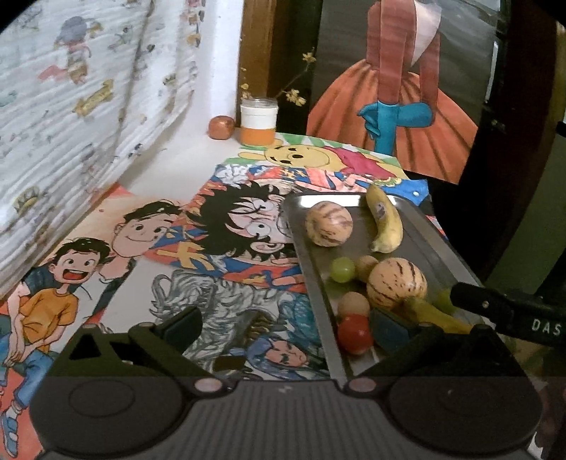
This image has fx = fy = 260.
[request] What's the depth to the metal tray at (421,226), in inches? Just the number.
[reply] 13.3
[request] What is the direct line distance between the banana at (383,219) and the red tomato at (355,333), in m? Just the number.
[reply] 0.171
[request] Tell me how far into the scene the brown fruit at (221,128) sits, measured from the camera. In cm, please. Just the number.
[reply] 56.8
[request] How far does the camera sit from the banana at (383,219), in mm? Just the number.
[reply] 306
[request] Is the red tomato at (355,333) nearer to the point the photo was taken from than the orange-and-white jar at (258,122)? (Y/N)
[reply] Y.
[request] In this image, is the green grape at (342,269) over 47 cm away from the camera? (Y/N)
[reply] N.
